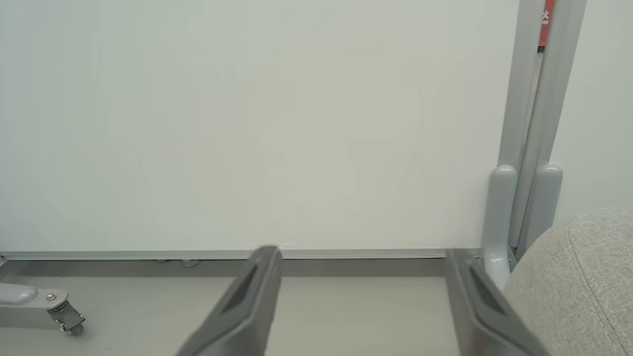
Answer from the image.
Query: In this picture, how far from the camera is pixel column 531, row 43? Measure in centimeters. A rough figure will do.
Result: Roughly 54 centimeters.
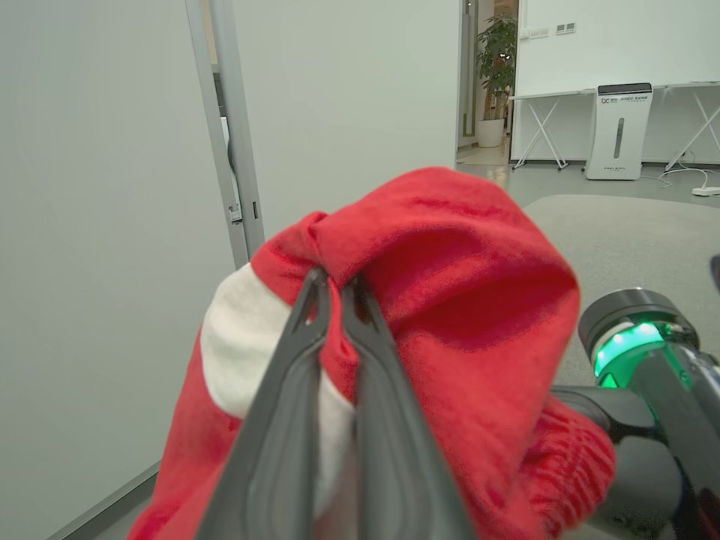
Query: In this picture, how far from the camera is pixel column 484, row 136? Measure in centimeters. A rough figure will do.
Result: Roughly 475 centimeters.
